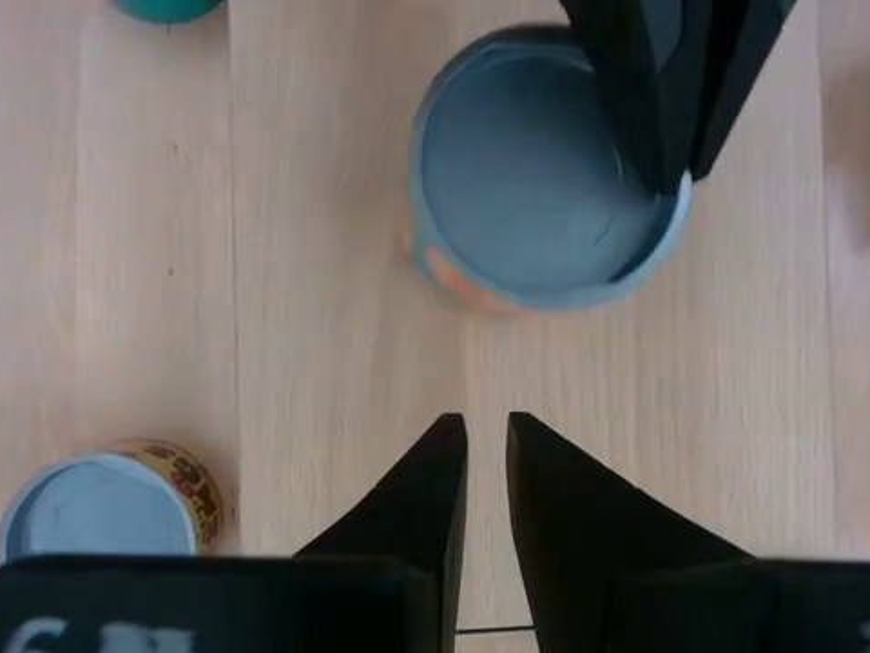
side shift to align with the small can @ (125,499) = left: 11.2 cm
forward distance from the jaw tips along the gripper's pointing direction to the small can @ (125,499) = 6.9 cm
